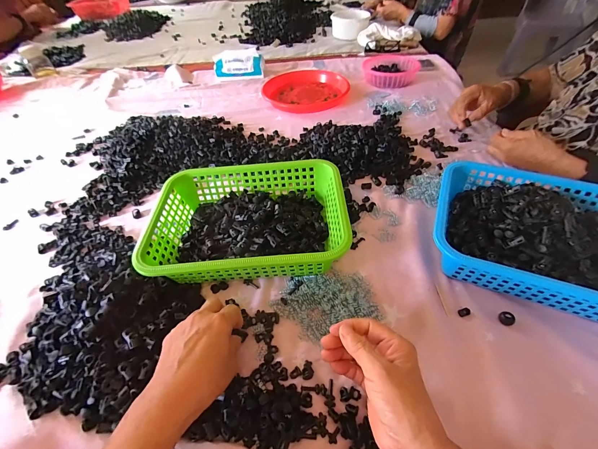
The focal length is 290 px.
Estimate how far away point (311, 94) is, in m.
0.837
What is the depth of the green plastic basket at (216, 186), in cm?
46.4
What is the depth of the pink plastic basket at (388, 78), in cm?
90.5
